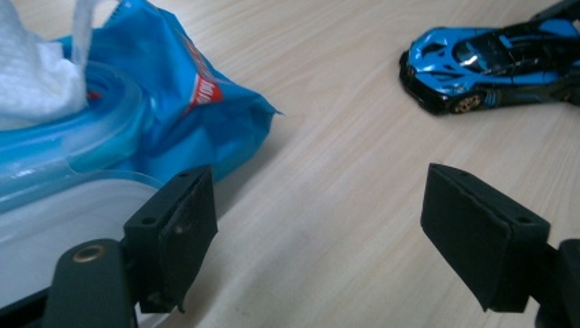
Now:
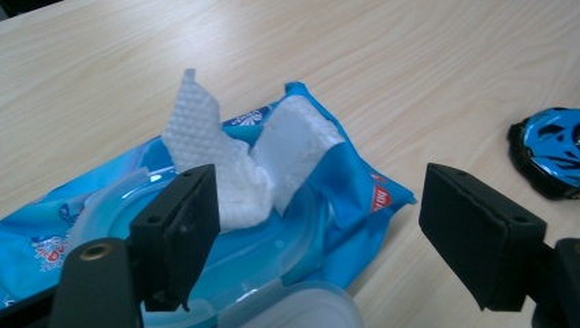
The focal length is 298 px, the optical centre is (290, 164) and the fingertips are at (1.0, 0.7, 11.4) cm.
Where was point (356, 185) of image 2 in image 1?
[178, 76]
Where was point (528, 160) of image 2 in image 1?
[413, 79]
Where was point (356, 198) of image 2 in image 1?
[177, 89]
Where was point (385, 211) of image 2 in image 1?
[240, 119]
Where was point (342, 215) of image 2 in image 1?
[166, 109]
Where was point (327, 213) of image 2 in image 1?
[148, 108]
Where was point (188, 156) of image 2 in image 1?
out of view
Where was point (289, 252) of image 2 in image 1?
[85, 138]
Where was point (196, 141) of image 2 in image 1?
out of view
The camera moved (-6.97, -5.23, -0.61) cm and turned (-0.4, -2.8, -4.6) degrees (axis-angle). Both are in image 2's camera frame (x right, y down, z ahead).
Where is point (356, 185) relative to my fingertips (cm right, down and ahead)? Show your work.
Match in image 1: (178, 76)
Lens distortion: small
Without the rotation = (178, 76) rotated by (0.4, 2.8, 4.6) degrees = (201, 67)
Shift in x = 201 - 356 = -155 px
Pixels from centre = 201 - 290 = -89 px
Depth = (focal length * move right - pixels from centre * move ahead) / shift = (298 * (-6.97) - (-89) * (-0.61)) / (-155) = (-2077.06 - 54.29) / (-155) = -2131.35 / (-155) = 13.8 cm
Right of the camera = (x - centre x) * depth / focal length = (356 - 290) * 13.8 / 298 = 3.1 cm
Down from the camera = (y - centre y) * depth / focal length = (185 - 164) * 13.8 / 298 = 1.0 cm
From the fingertips = (right, down, depth) - fingertips = (3.1, 1.0, 13.8) - (1.0, 0.7, 11.4) = (2.1, 0.3, 2.4) cm
Between the fingers? no
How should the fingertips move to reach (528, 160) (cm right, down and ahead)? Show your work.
Match in image 1: (413, 79)
Lens distortion: small
Without the rotation = (413, 79) rotated by (0.4, 2.8, 4.6) degrees = (437, 86)
Shift in x = 437 - 528 = -91 px
Pixels from centre = 437 - 290 = 147 px
Depth = (focal length * move right - pixels from centre * move ahead) / shift = (298 * (-6.97) - 147 * (-0.61)) / (-91) = (-2077.06 - (-89.67)) / (-91) = -1987.39 / (-91) = 21.8 cm
Right of the camera: about 17.6 cm
Down from the camera: about -0.3 cm
From the fingertips = (right, down, depth) - fingertips = (17.6, -0.3, 21.8) - (1.0, 0.7, 11.4) = (16.6, -1.0, 10.4) cm
Between the fingers? no
